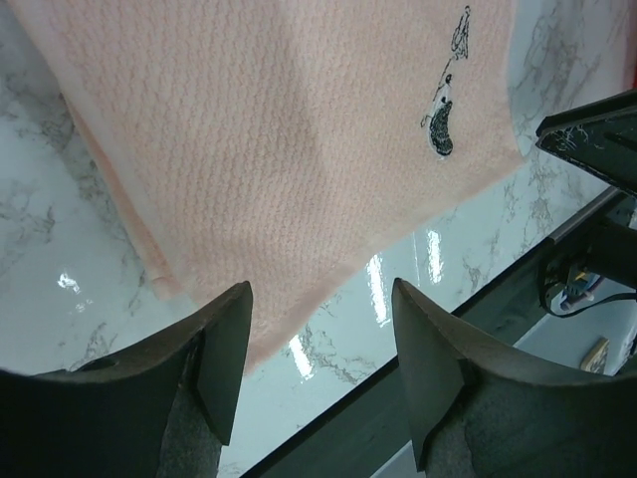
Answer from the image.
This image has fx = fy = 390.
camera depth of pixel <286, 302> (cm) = 22.7
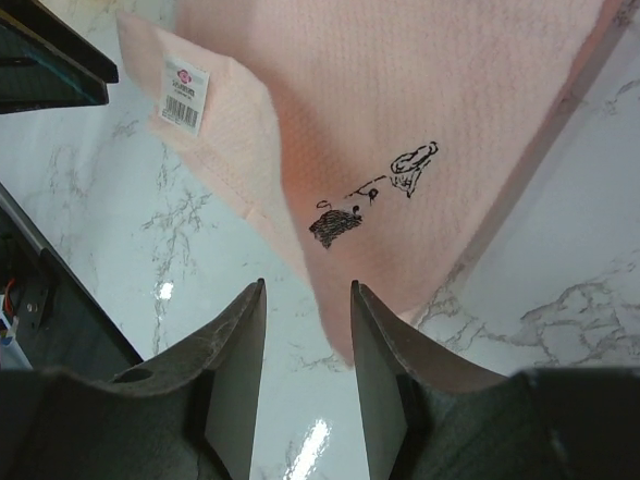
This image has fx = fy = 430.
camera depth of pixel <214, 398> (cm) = 7.3
